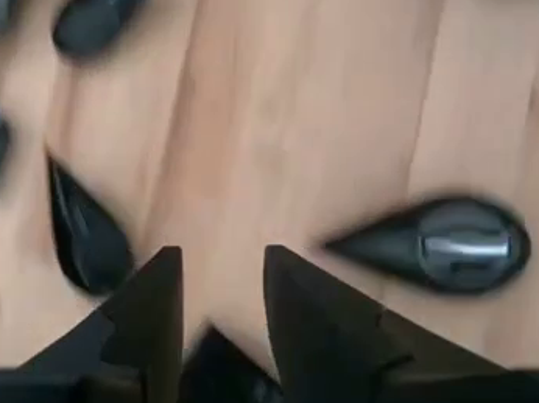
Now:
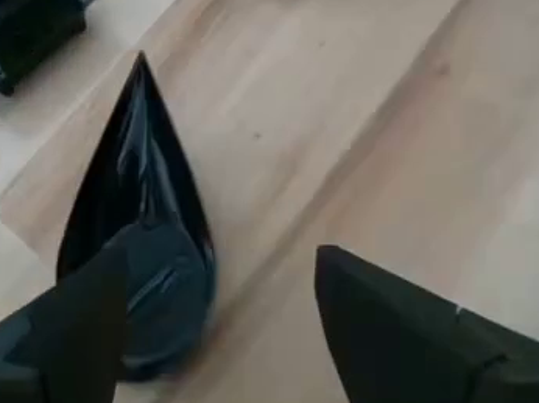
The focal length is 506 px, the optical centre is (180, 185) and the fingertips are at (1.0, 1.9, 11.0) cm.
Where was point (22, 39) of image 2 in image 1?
out of view
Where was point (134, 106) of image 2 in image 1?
[56, 178]
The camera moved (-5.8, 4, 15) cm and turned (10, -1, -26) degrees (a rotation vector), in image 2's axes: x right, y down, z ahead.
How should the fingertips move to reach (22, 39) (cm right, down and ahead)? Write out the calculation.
Same point in image 1: out of view, so can't triangulate
Estimated depth ~ 20.2 cm
Right of the camera = (x - centre x) * depth / focal length = (22 - 180) * 20.2 / 506 = -6.3 cm
Down from the camera = (y - centre y) * depth / focal length = (39 - 185) * 20.2 / 506 = -5.8 cm
From the fingertips = (right, down, depth) - fingertips = (-6.3, -5.8, 20.2) - (1.0, 1.9, 11.0) = (-7.3, -7.7, 9.2) cm
Would closing now pinch that exact spot? no
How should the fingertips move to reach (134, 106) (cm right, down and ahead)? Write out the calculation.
Same point in image 1: (56, 178)
Lens distortion: small
Corrected for the turn = (56, 178) rotated by (-10, 1, 26) degrees = (61, 212)
Shift in y = 212 - 106 = 106 px
Pixels from centre = 212 - 185 = 27 px
Depth = (focal length * move down - pixels from centre * move ahead) / shift = (506 * 4 - 27 * 15) / 106 = (2024 - 405) / 106 = 1619 / 106 = 15.3 cm
Right of the camera = (x - centre x) * depth / focal length = (134 - 180) * 15.3 / 506 = -1.4 cm
Down from the camera = (y - centre y) * depth / focal length = (106 - 185) * 15.3 / 506 = -2.4 cm
From the fingertips = (right, down, depth) - fingertips = (-1.4, -2.4, 15.3) - (1.0, 1.9, 11.0) = (-2.4, -4.3, 4.3) cm
Would closing now pinch that exact spot? no
